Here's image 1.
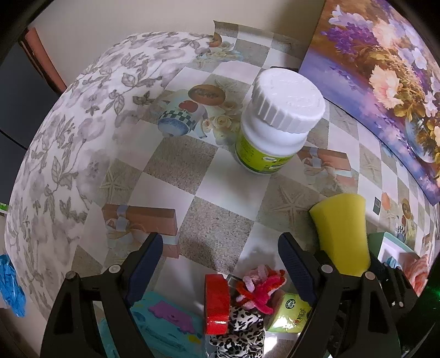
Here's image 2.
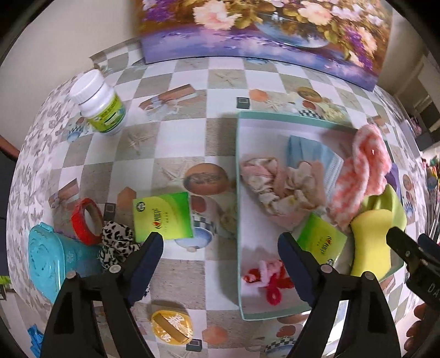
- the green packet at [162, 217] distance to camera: 6.3 inches.
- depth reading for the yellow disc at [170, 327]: 5.3 inches.
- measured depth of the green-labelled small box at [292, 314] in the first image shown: 4.8 inches.
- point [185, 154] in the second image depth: 8.2 inches.
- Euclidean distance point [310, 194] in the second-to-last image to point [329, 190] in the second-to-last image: 1.2 inches.
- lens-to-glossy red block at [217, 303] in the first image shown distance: 4.1 inches.
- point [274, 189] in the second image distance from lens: 6.6 inches.
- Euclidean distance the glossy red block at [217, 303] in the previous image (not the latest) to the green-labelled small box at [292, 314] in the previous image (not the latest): 3.3 inches.
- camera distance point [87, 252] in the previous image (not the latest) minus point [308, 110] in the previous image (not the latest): 2.5 inches.
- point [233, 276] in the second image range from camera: 6.6 inches.
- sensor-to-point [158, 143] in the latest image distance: 8.4 inches.
